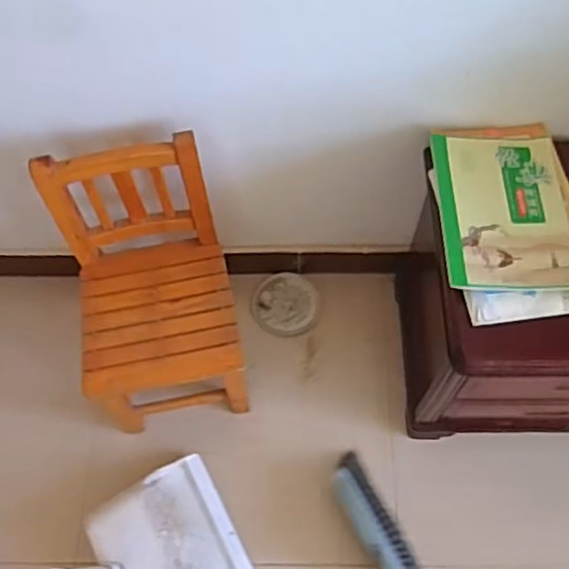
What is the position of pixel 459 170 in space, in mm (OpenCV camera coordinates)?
(265, -173, 1000)

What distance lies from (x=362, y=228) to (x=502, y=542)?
83.7 cm

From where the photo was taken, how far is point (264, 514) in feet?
4.363

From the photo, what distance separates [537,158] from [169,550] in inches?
36.28

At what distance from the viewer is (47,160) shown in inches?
39.05

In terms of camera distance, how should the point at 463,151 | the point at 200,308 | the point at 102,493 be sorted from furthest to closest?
1. the point at 102,493
2. the point at 200,308
3. the point at 463,151

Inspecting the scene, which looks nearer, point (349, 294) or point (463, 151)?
point (463, 151)

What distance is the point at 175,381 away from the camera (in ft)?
3.718

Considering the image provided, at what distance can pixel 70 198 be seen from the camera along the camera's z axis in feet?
3.568

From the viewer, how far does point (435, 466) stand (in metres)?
1.671

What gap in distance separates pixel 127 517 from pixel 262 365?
15.62 inches

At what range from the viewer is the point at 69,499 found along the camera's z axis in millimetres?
1325

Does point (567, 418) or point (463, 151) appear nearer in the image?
point (463, 151)

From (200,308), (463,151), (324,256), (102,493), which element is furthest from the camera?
(324,256)

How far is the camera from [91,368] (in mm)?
1125

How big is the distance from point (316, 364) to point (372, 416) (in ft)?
0.508

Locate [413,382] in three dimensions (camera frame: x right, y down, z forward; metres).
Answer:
(0.251, 0.191, 1.300)

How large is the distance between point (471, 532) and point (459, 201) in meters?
0.984

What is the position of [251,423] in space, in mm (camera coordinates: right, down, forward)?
(-69, 285, 1375)

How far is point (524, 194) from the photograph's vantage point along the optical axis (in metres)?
0.993

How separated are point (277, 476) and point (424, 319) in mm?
432

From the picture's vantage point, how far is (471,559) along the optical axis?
64.06 inches

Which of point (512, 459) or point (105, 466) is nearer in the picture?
point (105, 466)
